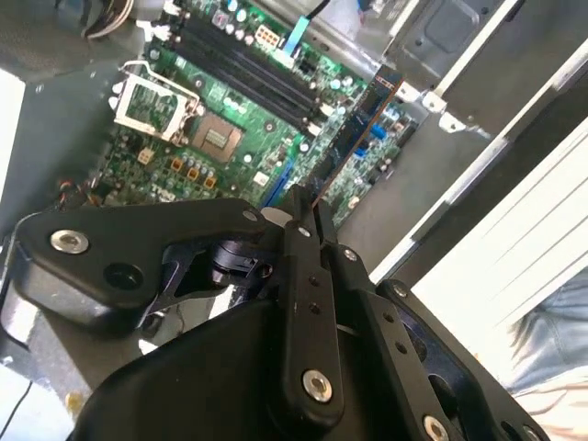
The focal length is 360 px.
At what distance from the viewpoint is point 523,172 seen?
19.7 cm

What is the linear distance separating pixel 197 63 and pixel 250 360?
30.9 cm

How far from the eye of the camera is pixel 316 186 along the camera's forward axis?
0.154m

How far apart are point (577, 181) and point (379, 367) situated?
1.394 feet

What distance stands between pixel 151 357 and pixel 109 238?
0.028 meters

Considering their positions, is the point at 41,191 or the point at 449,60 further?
the point at 449,60

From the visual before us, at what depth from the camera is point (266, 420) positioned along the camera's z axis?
6.1cm

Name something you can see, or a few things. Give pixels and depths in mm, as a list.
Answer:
- ram (360,124): 142 mm

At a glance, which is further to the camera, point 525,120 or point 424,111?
point 424,111

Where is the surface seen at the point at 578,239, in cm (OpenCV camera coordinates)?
(33.8, 2.3, 42.7)

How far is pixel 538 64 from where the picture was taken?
23.3 cm

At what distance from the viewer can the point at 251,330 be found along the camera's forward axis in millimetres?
77

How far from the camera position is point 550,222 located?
413mm

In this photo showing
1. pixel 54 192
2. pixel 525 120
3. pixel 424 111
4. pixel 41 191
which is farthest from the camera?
pixel 424 111

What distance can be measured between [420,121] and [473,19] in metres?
0.093

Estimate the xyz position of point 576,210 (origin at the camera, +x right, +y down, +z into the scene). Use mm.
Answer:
(320, -10, 406)

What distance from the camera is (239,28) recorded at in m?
0.304

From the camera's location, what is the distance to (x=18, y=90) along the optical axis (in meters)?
0.201
